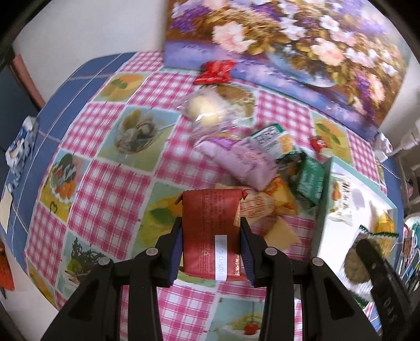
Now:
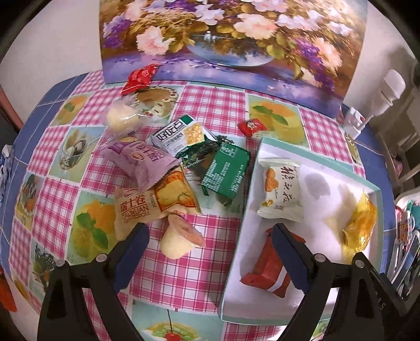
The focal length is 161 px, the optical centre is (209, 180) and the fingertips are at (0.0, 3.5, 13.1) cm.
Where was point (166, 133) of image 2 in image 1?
[262, 138]
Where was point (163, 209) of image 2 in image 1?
[275, 210]
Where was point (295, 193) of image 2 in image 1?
[350, 203]
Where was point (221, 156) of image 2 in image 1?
[308, 168]
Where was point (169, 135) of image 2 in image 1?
[265, 140]
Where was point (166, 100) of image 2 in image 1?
[244, 100]
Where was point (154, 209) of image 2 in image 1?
[268, 210]
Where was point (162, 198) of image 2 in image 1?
[278, 200]
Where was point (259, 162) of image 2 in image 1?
[331, 177]
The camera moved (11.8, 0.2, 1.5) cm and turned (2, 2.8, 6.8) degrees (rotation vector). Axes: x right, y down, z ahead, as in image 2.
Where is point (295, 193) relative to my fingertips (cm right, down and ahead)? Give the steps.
Same point in image 1: (350, 203)
Lens distortion: too large to triangulate
Estimated depth: about 18.7 cm
Right of the camera: about 11.2 cm
Down from the camera: about 1.7 cm
Offset = (right, down, depth) - fingertips = (11.2, 1.7, 18.7) - (0.0, 3.5, 13.1) = (11.2, -1.8, 5.6) cm
Between the fingers? no
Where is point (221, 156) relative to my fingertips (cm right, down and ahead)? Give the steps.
Same point in image 1: (308, 168)
Lens distortion: too large to triangulate
Estimated depth: about 19.7 cm
Right of the camera = (x - centre x) * depth / focal length = (221 - 209) * 19.7 / 161 = 1.5 cm
Down from the camera = (y - centre y) * depth / focal length = (156 - 180) * 19.7 / 161 = -2.9 cm
Offset = (right, down, depth) - fingertips = (1.5, -2.9, 19.7) - (0.0, 3.5, 13.1) = (1.5, -6.4, 6.6) cm
Between the fingers? no
